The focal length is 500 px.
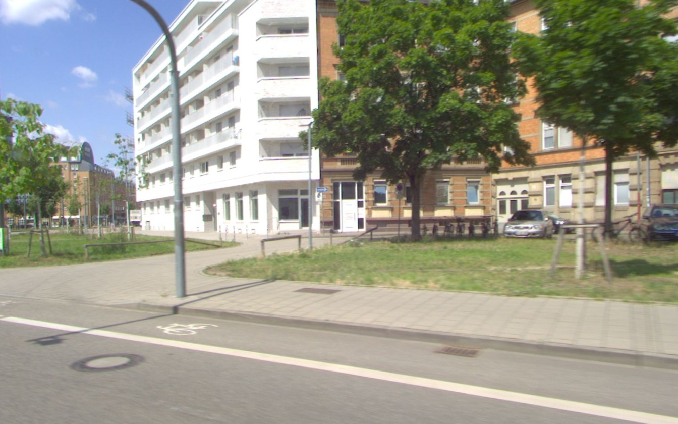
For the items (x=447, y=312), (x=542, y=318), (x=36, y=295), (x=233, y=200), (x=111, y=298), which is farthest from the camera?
(x=233, y=200)

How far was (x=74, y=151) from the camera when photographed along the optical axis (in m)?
19.9

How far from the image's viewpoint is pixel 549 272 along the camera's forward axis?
11362 mm

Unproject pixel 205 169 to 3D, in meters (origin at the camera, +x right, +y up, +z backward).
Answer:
(-12.92, 3.93, -47.51)

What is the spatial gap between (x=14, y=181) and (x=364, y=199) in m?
23.2

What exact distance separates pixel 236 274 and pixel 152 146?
5174cm

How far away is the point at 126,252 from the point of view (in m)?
21.5

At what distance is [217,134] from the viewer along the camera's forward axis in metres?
43.5

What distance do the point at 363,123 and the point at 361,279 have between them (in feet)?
34.5

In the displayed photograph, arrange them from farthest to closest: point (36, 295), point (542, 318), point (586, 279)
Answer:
1. point (36, 295)
2. point (586, 279)
3. point (542, 318)

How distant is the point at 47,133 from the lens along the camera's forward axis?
18.7 meters

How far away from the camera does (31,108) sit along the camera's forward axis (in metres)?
18.5

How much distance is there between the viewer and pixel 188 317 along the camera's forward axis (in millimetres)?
8348

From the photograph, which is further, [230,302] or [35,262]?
[35,262]

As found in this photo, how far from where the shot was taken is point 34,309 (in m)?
9.10

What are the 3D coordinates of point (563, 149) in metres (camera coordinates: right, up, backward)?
(14.93, 4.00, -33.54)

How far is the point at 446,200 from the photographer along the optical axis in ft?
125

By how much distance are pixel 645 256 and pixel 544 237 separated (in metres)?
6.70

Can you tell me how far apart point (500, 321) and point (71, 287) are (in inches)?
383

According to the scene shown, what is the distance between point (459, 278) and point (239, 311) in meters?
5.17

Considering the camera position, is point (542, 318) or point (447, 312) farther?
point (447, 312)

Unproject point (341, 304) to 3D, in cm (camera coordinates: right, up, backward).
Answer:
(4, -155, -853)

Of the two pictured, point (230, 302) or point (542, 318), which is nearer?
point (542, 318)
